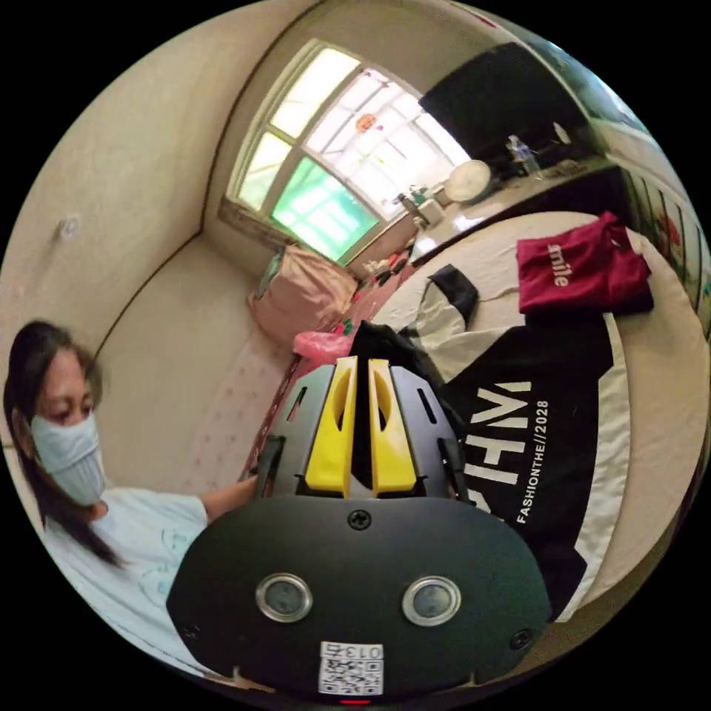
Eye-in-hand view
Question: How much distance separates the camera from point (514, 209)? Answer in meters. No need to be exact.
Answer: 0.6 m or so.

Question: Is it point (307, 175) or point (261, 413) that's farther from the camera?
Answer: It would be point (261, 413).

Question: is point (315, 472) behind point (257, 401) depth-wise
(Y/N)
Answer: N

